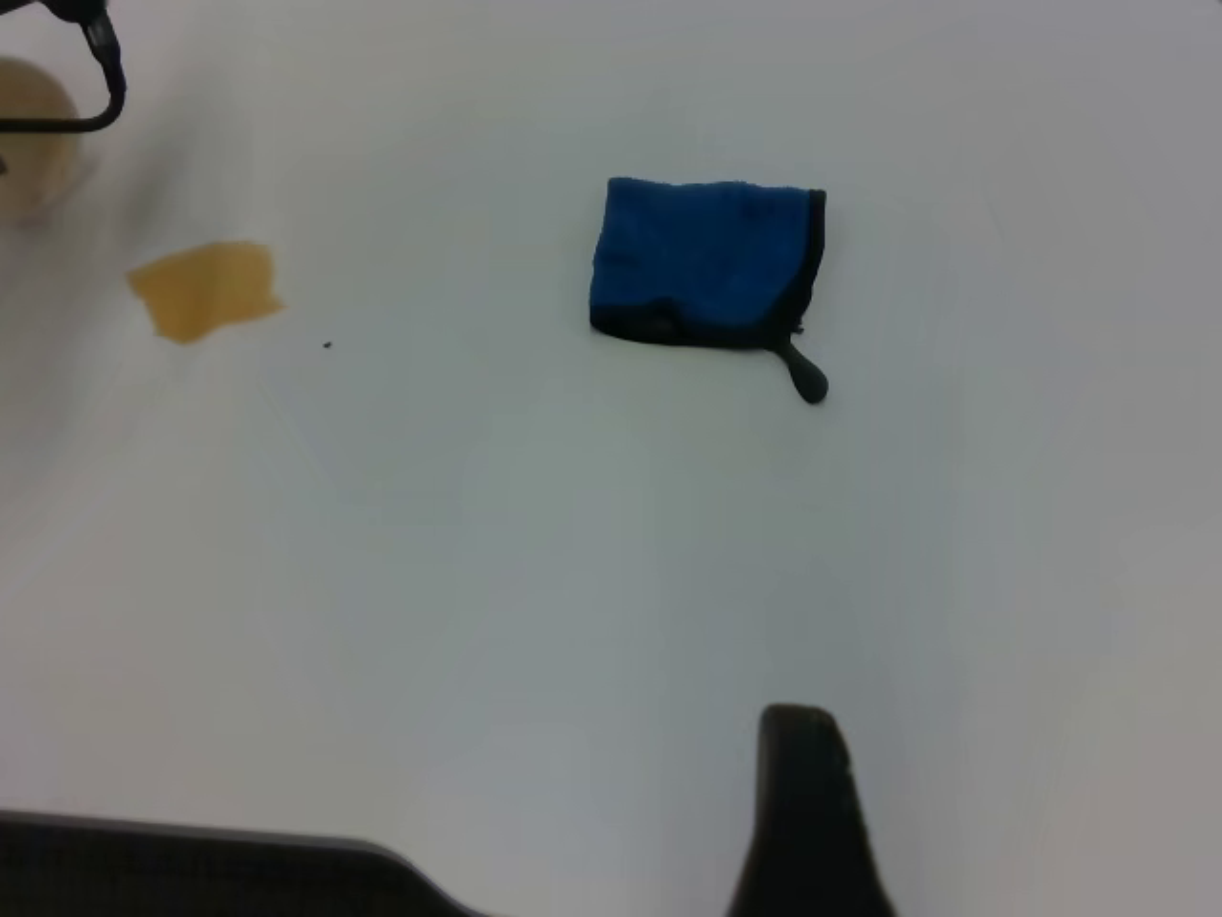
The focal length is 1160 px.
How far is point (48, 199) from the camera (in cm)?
64.8
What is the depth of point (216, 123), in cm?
68.0
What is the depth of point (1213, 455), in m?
0.557
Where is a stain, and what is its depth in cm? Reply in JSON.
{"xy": [197, 291], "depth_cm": 61.4}
